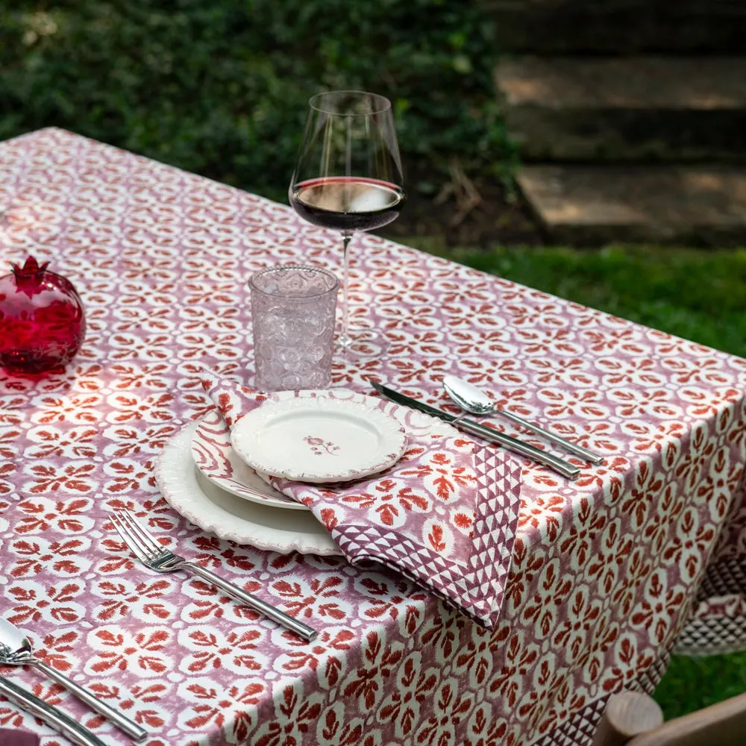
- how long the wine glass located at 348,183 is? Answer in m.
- 0.24 m
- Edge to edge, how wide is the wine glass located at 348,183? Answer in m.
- 0.10 m
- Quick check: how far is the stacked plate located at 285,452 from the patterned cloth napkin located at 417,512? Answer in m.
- 0.13 m
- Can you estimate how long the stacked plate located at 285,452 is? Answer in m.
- 0.23 m
